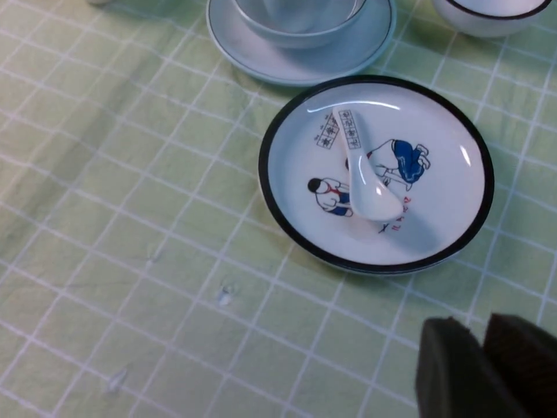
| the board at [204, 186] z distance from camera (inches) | not visible |
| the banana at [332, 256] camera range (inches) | banana not found |
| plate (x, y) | [304, 66] |
